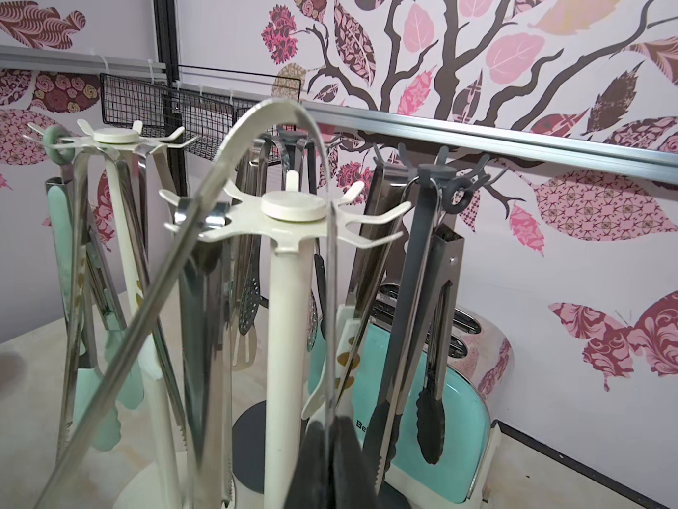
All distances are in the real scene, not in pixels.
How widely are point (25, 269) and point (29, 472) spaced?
386 mm

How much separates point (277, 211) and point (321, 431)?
82mm

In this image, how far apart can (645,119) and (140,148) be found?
0.54 meters

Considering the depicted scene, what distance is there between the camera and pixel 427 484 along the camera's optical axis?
1.347 ft

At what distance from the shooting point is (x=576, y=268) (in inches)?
19.11

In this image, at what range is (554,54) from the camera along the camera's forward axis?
42.4 cm

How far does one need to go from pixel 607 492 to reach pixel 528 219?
0.38 metres

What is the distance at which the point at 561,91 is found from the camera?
0.43m

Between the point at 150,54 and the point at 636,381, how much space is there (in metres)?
1.04

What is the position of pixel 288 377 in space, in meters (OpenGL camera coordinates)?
(-0.025, -0.056, -0.161)

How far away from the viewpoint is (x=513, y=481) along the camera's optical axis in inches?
18.85

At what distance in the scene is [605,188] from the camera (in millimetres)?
441

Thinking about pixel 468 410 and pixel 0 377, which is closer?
pixel 468 410

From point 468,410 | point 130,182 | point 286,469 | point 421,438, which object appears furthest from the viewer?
point 468,410

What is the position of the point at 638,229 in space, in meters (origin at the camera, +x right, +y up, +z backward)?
(0.387, 0.031, -0.437)

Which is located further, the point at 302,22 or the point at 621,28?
the point at 302,22

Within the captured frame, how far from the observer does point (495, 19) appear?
17.38 inches

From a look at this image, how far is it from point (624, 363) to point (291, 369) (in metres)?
0.55

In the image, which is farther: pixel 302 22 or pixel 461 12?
pixel 302 22

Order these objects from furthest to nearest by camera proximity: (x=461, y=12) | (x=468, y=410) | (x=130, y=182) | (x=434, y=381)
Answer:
1. (x=461, y=12)
2. (x=468, y=410)
3. (x=434, y=381)
4. (x=130, y=182)

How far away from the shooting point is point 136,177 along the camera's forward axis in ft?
0.70

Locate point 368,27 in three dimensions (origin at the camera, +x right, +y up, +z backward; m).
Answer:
(0.046, 0.334, -0.521)

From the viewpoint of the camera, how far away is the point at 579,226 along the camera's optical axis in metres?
0.47
